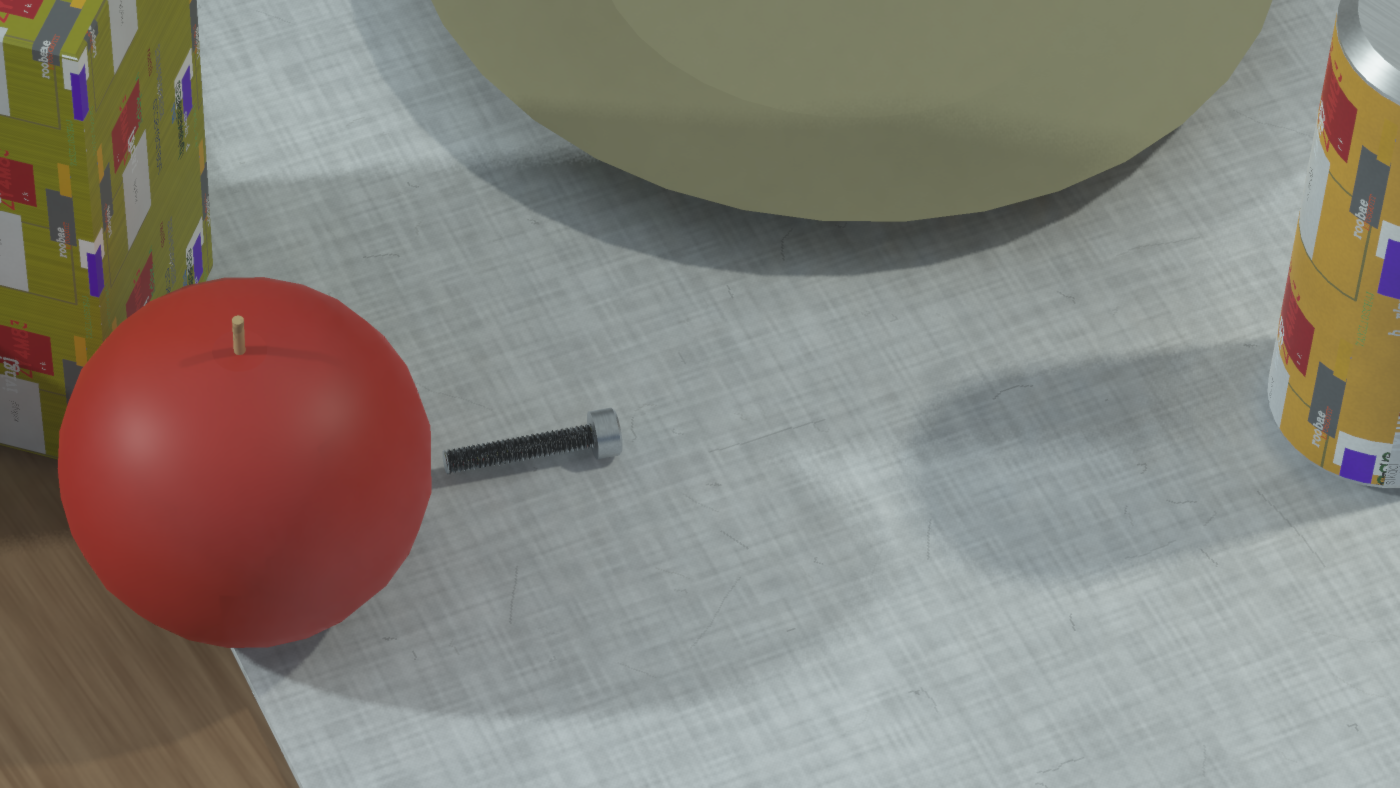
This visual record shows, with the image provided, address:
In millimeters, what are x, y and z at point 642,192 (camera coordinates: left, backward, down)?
(14, -1228, -49)

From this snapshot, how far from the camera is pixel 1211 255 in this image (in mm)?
1221

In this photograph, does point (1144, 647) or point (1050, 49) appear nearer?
point (1144, 647)

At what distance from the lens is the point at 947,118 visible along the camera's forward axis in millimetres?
1239

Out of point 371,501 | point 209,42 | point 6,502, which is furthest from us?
point 209,42

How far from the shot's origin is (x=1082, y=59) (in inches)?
49.24

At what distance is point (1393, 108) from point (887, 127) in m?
0.188

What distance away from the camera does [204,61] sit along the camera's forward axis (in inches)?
49.26

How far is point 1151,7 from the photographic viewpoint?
1.259 metres

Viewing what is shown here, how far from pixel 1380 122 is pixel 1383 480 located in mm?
116

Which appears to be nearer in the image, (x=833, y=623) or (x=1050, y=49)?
(x=833, y=623)

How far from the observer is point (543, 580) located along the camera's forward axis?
45.28 inches

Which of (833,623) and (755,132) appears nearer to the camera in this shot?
(833,623)

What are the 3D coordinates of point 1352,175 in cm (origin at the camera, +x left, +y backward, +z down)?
(-14.3, -110.3, -4.8)

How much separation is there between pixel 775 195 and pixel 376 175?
3.94 inches

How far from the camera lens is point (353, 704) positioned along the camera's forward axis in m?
1.126

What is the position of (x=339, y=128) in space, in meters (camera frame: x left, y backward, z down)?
(0.089, -1.238, -0.065)

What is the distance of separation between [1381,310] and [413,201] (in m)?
0.245

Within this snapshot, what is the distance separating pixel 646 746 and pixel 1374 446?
0.605ft

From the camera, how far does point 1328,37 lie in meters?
1.270

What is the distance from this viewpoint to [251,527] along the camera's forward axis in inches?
42.58

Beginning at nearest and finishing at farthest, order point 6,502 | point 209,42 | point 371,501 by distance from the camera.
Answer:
point 371,501, point 6,502, point 209,42

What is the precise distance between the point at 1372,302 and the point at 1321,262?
1.5cm
